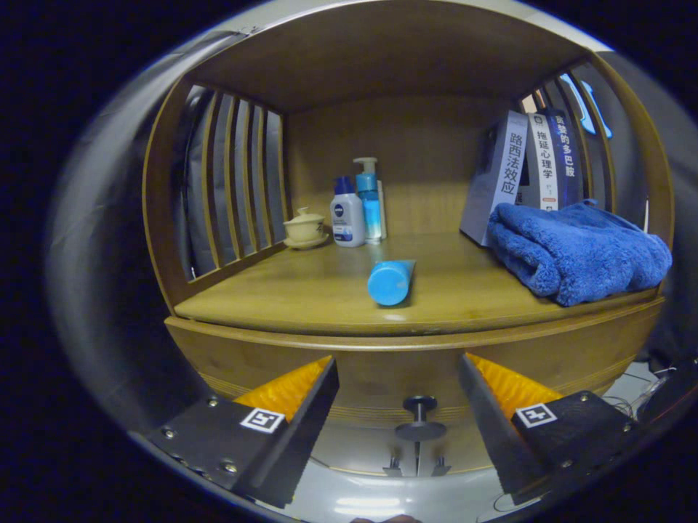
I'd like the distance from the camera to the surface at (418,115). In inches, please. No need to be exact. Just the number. 15
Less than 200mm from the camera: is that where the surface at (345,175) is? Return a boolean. false
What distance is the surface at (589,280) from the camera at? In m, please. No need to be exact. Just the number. 0.09
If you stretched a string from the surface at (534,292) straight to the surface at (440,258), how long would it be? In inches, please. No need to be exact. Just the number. 6
